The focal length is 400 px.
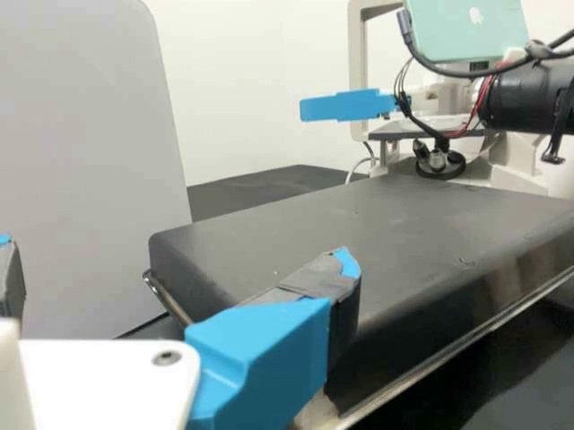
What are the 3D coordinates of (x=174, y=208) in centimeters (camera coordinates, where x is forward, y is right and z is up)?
(47.7, -13.2, 1.0)

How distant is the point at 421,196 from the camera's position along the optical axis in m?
0.457

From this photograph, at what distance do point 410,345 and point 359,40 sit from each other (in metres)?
0.538

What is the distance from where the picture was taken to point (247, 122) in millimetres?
1303

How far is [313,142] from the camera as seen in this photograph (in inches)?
53.55

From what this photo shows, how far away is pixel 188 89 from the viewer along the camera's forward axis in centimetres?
116.0

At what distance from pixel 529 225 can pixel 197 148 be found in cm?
101.1

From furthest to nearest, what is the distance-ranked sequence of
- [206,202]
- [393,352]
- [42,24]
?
[206,202], [42,24], [393,352]

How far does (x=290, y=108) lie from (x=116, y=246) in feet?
3.495

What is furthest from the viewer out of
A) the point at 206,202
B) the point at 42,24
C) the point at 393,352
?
the point at 206,202

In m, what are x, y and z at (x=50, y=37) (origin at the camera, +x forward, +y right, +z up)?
(0.361, -0.207, 0.159)

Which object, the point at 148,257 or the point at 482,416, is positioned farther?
the point at 148,257

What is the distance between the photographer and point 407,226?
37.1 cm

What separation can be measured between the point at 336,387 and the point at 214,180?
110.4cm

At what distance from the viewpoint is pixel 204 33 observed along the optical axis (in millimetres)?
1160

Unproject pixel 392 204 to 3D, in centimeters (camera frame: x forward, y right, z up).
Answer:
(43.8, 11.7, 1.3)

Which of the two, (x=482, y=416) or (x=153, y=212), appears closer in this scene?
(x=482, y=416)

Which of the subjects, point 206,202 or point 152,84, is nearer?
point 152,84

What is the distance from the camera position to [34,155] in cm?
36.8

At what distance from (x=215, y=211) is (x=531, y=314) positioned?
0.650 m

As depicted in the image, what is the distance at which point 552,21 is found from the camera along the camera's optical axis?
0.761 m

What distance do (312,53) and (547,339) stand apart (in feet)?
3.606

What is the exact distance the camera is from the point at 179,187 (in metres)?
0.478
